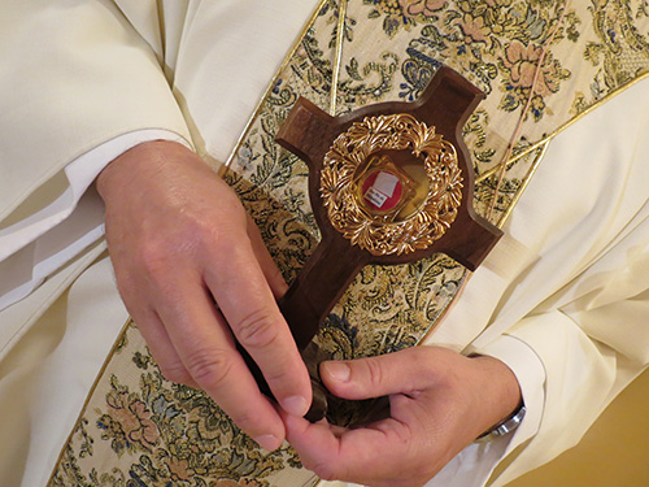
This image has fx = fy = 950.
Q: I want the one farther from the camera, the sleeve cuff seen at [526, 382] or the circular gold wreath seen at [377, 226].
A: sleeve cuff
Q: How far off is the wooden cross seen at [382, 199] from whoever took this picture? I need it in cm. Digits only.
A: 53.0
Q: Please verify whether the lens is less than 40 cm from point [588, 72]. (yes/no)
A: No.
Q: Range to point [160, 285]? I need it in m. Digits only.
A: 0.513
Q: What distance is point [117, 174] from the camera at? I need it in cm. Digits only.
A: 56.0
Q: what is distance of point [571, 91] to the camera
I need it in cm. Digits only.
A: 60.2
